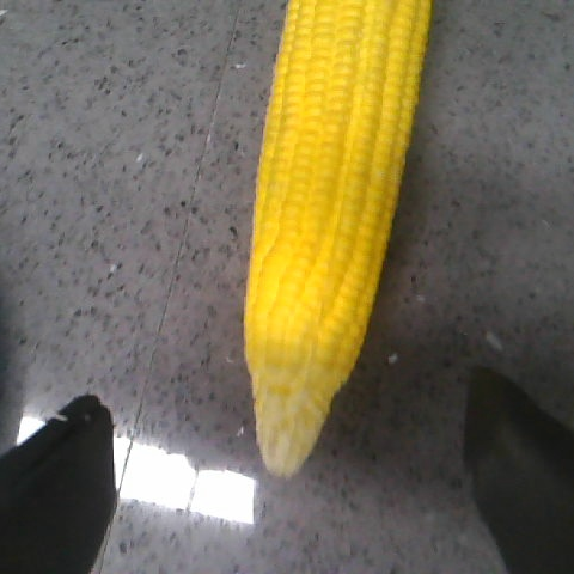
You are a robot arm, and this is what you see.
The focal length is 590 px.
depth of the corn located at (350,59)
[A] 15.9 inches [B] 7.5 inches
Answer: B
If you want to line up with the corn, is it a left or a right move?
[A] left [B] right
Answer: B
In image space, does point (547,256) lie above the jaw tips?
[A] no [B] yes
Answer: B
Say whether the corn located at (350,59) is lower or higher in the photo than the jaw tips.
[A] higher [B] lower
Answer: A
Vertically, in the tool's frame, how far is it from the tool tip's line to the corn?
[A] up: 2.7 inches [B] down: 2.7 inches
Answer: A
